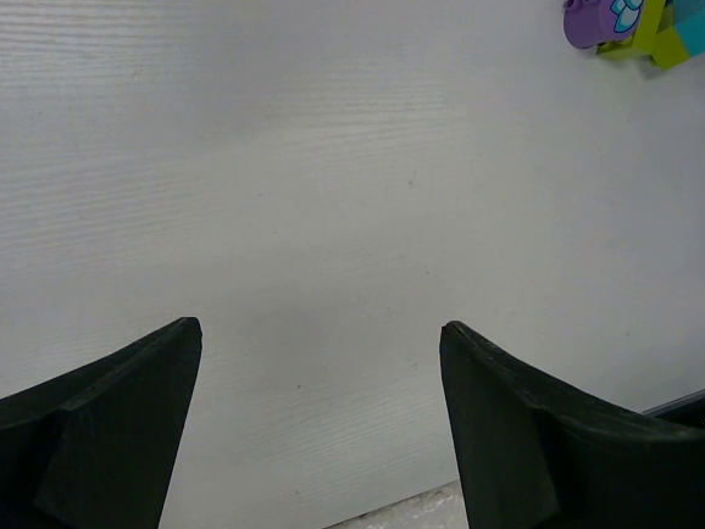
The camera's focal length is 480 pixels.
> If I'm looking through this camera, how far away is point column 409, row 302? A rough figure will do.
Approximately 0.36 meters.
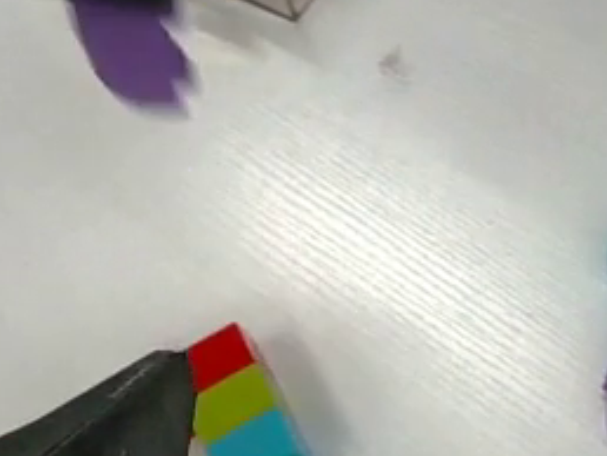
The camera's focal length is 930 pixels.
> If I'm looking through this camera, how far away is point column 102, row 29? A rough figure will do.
Approximately 0.21 meters.
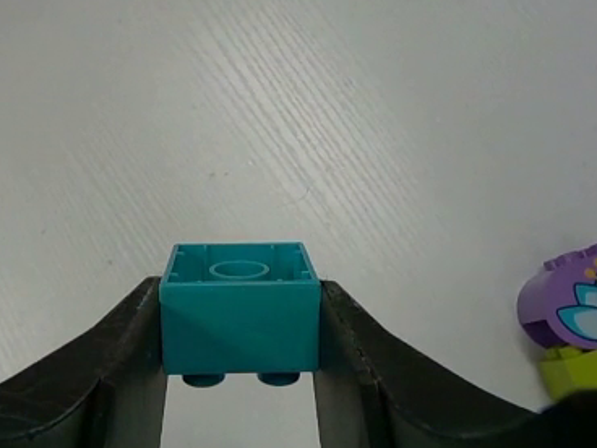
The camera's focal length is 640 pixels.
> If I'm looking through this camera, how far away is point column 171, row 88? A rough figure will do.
Approximately 0.34 meters.
